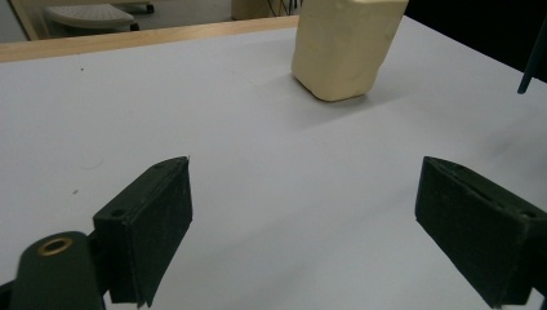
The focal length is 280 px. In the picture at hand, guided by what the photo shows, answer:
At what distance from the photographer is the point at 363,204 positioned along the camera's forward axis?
0.729 ft

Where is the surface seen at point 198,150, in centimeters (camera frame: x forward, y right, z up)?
(24.2, -6.5, 0.4)

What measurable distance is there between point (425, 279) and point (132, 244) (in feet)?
0.62

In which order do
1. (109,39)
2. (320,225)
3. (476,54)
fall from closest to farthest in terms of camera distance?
(320,225) → (109,39) → (476,54)

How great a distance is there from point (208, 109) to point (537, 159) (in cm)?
34.6

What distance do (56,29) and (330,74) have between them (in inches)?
75.13

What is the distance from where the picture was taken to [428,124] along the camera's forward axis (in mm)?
313

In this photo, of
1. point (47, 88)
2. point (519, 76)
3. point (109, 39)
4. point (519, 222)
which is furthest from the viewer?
point (519, 76)

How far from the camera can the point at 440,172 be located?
85 millimetres

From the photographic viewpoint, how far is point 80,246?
0.200 feet

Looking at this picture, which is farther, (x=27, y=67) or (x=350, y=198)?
(x=27, y=67)

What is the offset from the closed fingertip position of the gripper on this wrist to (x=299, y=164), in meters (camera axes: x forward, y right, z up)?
(0.131, 0.013, -0.001)

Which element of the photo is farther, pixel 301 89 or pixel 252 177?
pixel 301 89

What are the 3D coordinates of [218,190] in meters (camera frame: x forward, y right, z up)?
(0.215, -0.042, -0.027)

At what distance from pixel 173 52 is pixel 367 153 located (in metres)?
0.27

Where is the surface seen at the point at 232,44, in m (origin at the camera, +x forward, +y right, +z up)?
(0.392, -0.057, 0.155)

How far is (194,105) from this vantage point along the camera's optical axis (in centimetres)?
28.5

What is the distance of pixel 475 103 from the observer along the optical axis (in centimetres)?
35.9

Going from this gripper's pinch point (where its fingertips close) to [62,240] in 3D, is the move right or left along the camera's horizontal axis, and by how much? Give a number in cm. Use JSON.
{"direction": "left", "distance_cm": 5.7}

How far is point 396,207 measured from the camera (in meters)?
0.22

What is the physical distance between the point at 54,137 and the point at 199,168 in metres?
0.12

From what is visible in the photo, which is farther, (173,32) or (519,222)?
(173,32)

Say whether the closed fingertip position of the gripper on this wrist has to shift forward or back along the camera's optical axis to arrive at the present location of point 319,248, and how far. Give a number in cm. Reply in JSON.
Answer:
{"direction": "forward", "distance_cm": 7.7}

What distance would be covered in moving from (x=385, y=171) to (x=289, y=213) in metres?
0.10

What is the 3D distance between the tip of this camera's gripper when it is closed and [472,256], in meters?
0.06

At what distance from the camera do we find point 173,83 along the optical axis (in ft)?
1.01

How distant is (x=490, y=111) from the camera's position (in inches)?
13.77
